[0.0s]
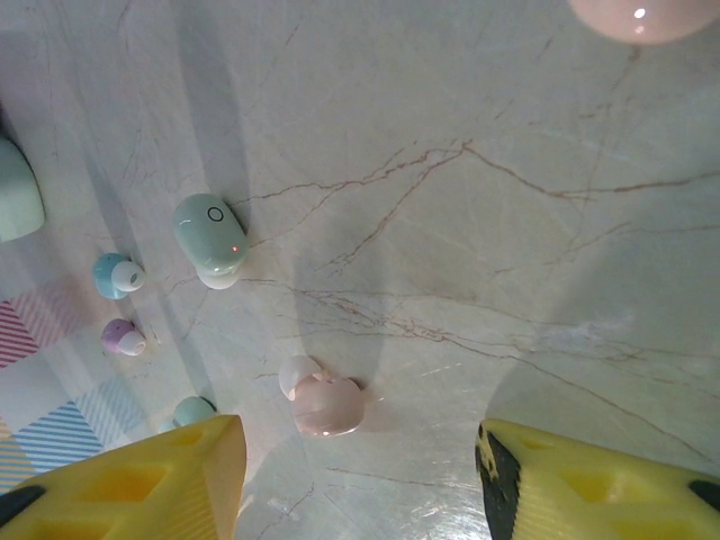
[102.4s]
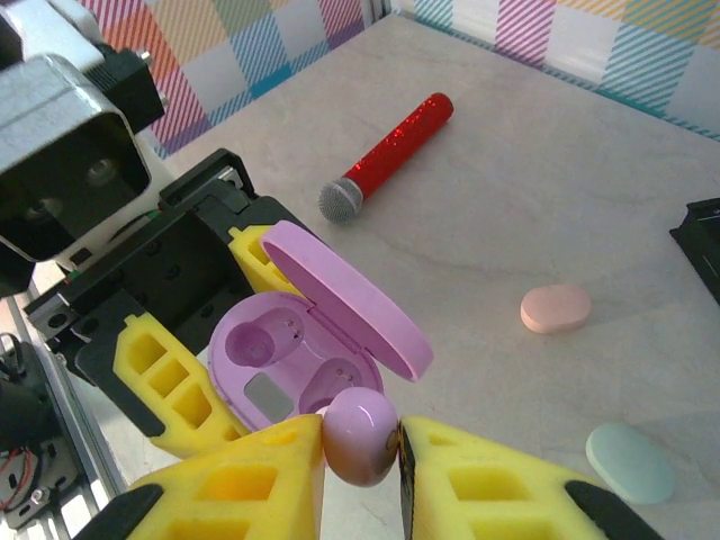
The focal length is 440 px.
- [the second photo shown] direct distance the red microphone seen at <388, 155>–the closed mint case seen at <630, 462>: 38.2 centimeters
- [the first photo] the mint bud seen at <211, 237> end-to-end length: 2.6 centimeters
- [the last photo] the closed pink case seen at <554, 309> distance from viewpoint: 39.6 centimeters
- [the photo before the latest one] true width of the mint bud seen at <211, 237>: 1.6 centimeters
